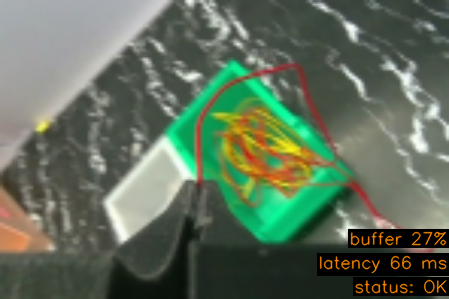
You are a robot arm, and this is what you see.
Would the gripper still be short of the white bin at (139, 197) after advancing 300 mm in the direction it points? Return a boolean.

False

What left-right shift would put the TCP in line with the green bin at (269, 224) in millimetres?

60 right

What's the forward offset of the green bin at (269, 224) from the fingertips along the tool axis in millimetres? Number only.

106

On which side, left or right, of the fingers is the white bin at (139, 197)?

left

